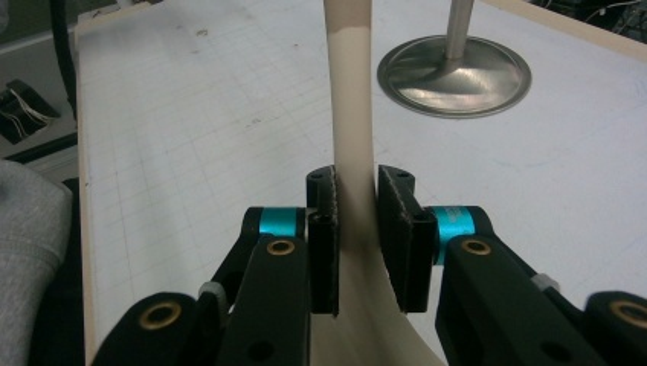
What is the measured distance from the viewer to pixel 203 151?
30.5cm

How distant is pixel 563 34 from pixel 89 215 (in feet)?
1.65

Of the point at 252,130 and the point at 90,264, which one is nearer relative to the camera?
the point at 90,264

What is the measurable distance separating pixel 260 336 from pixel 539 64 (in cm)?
38.8

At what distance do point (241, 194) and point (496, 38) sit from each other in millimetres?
327

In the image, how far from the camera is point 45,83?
181.2 cm

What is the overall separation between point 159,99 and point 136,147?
7.7cm

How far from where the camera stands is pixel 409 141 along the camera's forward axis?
0.28m

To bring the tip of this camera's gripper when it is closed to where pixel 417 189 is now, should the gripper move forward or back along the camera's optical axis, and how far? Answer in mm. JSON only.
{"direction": "forward", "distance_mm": 135}

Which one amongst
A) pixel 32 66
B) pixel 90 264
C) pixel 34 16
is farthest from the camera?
pixel 34 16

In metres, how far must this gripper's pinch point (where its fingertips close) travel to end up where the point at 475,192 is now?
0.16

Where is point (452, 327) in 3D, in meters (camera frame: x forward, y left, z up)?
(0.066, -0.026, -0.029)

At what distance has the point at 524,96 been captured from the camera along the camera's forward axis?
298 millimetres

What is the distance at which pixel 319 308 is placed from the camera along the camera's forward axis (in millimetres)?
78

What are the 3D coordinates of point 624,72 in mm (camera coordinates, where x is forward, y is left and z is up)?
(306, -280, 102)

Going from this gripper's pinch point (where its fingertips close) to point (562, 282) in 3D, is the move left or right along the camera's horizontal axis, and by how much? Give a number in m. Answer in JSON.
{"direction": "right", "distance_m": 0.130}

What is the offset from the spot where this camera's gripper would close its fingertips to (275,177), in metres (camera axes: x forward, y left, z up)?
(0.161, 0.048, 0.011)

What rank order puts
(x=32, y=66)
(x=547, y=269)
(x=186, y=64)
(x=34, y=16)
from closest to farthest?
(x=547, y=269) → (x=186, y=64) → (x=32, y=66) → (x=34, y=16)

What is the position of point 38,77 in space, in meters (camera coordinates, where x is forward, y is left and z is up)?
(1.866, 1.612, 0.598)

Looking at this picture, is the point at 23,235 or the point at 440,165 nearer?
the point at 440,165

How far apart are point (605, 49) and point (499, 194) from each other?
23.5 centimetres

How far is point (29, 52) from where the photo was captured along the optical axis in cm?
210.8

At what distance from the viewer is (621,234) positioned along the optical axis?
0.21 metres

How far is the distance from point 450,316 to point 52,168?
65.58 inches

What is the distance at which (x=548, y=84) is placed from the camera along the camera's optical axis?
30.8 centimetres

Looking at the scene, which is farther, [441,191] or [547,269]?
[441,191]

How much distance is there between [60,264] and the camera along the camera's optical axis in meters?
0.32
